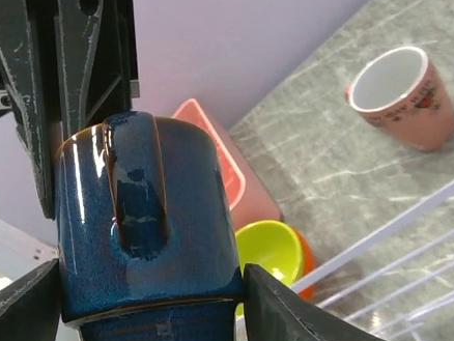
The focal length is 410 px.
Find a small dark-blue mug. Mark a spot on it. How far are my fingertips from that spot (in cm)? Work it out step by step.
Where the fingertips would meet: pixel (151, 271), depth ≈ 14.9 cm
Small dark-blue mug: pixel (152, 284), depth ≈ 11.6 cm
Forward = object depth - fingertip depth = 11.6 - 14.9 = -3.3 cm
Right of the fingertips ≈ 0.2 cm
Down from the fingertips ≈ 0.0 cm
Straight-line distance = sqrt(forward^2 + right^2 + down^2) = sqrt((-3.3)^2 + 0.2^2 + 0.0^2) = 3.3 cm
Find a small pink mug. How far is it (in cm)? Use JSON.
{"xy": [410, 104], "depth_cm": 34.2}
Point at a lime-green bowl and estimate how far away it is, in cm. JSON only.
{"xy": [270, 244], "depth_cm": 44.1}
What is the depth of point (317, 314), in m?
0.094
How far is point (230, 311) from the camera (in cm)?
12.8
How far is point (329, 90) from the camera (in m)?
0.550
